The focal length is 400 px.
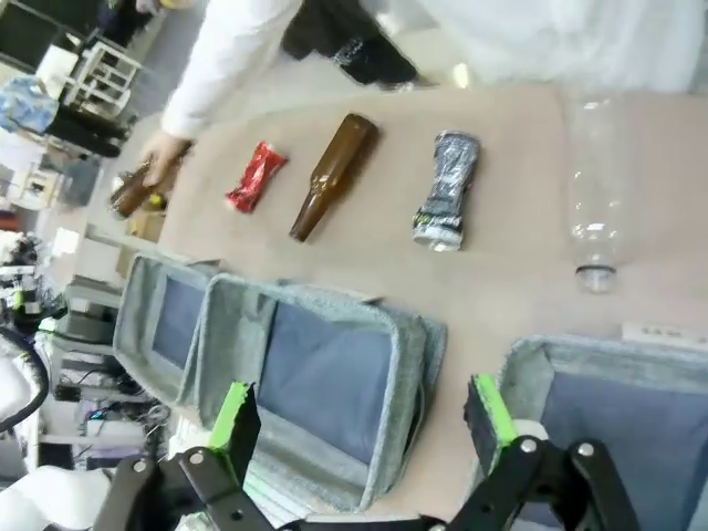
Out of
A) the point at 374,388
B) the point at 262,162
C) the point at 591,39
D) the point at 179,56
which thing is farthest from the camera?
the point at 179,56

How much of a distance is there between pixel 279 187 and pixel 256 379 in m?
0.310

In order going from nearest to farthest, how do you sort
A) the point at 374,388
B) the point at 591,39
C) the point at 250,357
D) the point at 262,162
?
the point at 591,39 < the point at 374,388 < the point at 250,357 < the point at 262,162

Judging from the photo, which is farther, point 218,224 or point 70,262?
point 70,262

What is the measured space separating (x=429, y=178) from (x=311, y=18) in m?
0.805

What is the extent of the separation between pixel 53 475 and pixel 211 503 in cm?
74.6

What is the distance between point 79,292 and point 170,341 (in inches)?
53.70

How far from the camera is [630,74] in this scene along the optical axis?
0.338 m

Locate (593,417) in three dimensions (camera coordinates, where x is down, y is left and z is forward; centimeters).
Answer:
(13.9, -23.1, 31.9)

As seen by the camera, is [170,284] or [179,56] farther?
[179,56]

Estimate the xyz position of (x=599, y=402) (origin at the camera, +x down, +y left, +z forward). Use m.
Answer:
(0.124, -0.235, 0.319)

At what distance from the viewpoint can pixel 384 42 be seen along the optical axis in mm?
1155

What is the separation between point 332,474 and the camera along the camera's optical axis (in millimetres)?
449

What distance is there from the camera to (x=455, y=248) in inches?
17.38

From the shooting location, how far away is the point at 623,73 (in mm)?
341

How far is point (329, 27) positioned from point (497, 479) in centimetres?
122.1

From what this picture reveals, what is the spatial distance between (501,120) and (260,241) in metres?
0.411

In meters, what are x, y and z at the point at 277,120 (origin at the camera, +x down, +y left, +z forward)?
(-0.283, 0.142, 0.693)

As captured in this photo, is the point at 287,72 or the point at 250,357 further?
the point at 287,72

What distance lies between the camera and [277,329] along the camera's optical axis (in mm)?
564

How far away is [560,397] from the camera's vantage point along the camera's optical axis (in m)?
0.343

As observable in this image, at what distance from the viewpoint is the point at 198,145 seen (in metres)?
0.841

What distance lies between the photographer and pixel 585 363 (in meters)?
0.333
